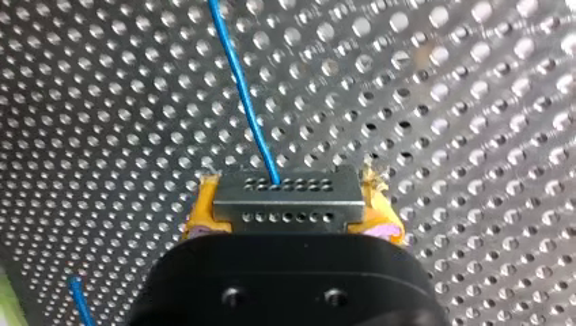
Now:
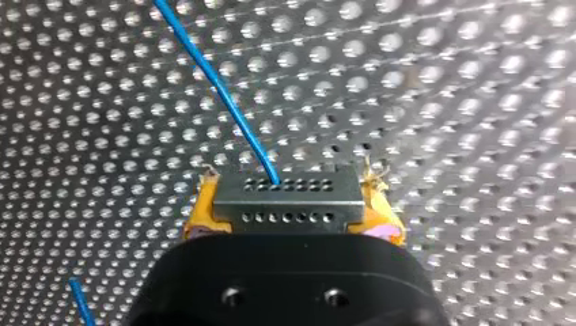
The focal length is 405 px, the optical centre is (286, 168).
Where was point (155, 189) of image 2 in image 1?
[165, 186]
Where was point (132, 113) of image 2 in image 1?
[143, 114]
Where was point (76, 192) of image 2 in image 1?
[88, 184]
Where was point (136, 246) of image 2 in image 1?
[148, 237]
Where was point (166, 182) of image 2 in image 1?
[175, 181]
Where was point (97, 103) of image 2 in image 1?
[109, 102]
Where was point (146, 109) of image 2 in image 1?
[157, 110]
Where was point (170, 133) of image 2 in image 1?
[180, 135]
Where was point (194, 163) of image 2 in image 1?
[203, 164]
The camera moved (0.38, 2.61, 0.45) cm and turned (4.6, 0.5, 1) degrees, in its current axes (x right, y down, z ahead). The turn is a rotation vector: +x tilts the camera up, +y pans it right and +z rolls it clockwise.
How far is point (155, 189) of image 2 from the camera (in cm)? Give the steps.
In image 1: (165, 186)
Lens distortion: small
Without the rotation = (165, 186) rotated by (-4.6, -0.5, -1) degrees = (161, 221)
Shift in y = 221 - 189 = 32 px
Pixels from centre = 221 - 168 = 53 px
Depth = (focal length × move down - pixels from centre × move ahead) / shift = (405 × 2.61 - 53 × 0.45) / 32 = (1057.05 - 23.85) / 32 = 1033.2 / 32 = 32.3 cm
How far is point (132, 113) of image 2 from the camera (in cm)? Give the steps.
In image 1: (143, 114)
Lens distortion: small
Without the rotation = (143, 114) rotated by (-4.6, -0.5, -1) degrees = (139, 149)
Shift in y = 149 - 113 = 36 px
Pixels from centre = 149 - 168 = -19 px
Depth = (focal length × move down - pixels from centre × move ahead) / shift = (405 × 2.61 - (-19) × 0.45) / 36 = (1057.05 - (-8.55)) / 36 = 1065.6 / 36 = 29.6 cm
